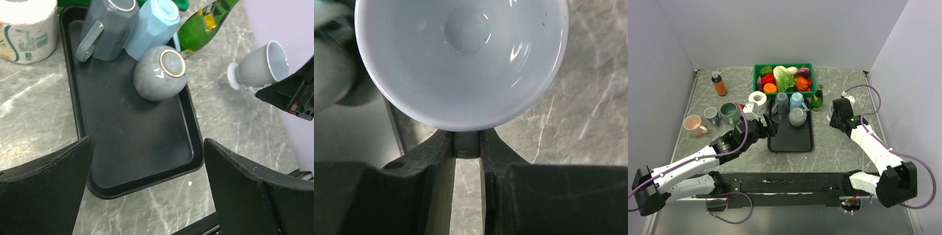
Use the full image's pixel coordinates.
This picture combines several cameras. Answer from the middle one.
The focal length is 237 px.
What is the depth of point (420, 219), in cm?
6.2
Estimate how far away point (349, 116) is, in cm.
29.0
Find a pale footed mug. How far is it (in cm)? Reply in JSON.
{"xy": [459, 41], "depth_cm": 14.1}
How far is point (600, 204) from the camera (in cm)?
3.0
